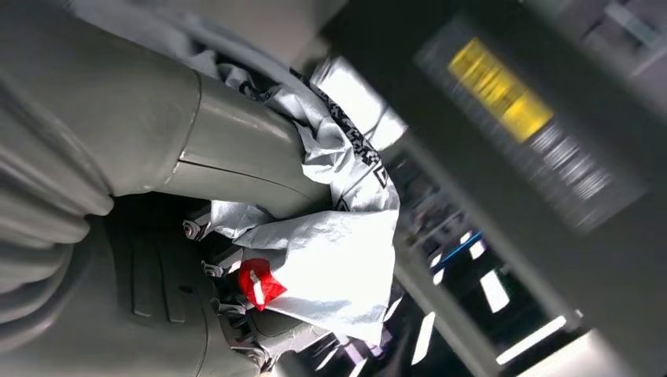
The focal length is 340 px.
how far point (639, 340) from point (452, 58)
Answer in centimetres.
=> 25.6
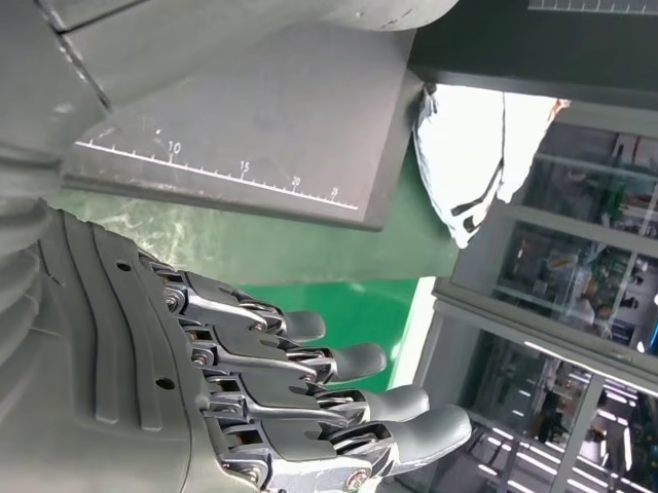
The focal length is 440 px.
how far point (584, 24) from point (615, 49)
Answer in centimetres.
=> 2.9
